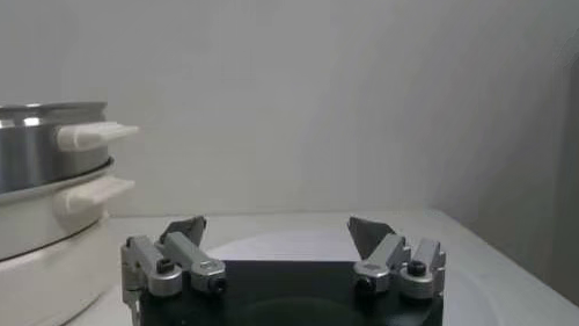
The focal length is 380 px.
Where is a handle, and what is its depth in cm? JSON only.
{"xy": [85, 137], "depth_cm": 34.8}
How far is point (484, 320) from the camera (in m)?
0.32
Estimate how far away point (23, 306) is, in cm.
32.9
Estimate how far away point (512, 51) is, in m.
0.66
